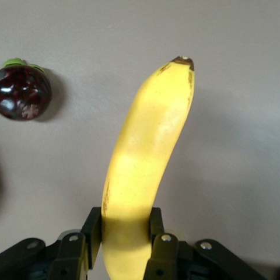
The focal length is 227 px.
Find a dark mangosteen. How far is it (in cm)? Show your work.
Location: (20, 92)
Edge pixels: (6, 117), (32, 65)
Apparent size = sqrt((32 - 6)^2 + (117 - 65)^2) = 58 px
True size ≈ 6.0 cm
Depth = focal length * true size / apparent size = 227 * 6.0 / 58 = 23.5 cm
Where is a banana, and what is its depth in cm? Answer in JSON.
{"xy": [147, 158], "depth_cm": 12.5}
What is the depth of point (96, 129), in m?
0.272
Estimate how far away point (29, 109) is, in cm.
23.0
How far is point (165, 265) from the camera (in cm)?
8.9
